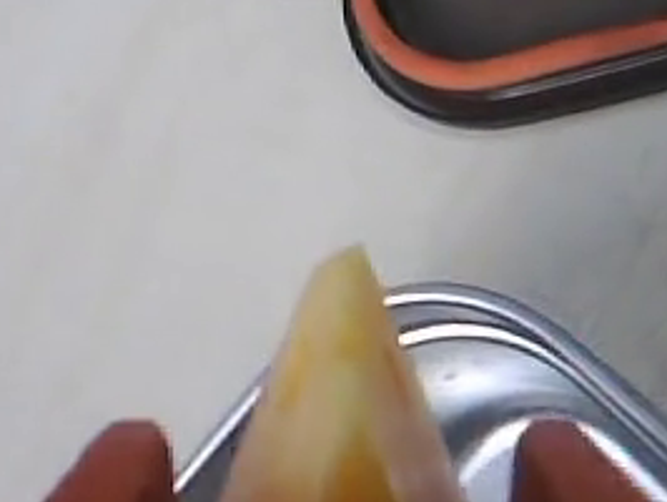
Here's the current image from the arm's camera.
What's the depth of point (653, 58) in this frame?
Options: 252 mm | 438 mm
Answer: 252 mm
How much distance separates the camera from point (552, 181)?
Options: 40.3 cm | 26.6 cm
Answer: 26.6 cm
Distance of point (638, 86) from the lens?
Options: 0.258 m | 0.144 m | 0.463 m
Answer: 0.258 m
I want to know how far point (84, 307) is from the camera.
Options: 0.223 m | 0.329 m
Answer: 0.329 m
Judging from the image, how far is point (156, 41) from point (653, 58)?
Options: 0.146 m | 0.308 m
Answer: 0.146 m
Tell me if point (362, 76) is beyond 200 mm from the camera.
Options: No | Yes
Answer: Yes
